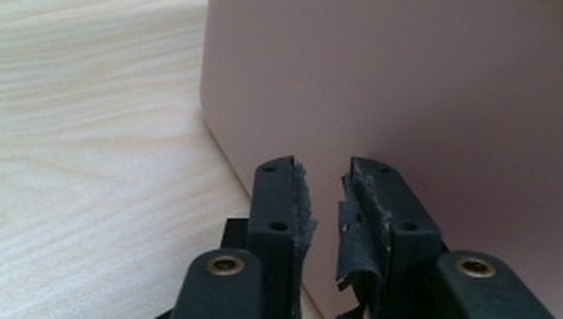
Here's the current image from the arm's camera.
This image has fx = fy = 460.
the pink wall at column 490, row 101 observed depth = 7.4 cm.
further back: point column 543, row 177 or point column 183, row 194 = Point column 183, row 194.
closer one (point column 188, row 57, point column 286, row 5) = Point column 286, row 5.
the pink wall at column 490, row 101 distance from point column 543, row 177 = 1.4 cm.
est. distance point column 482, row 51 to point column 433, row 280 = 4.4 cm.
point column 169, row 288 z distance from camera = 14.6 cm.
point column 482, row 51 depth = 8.5 cm.
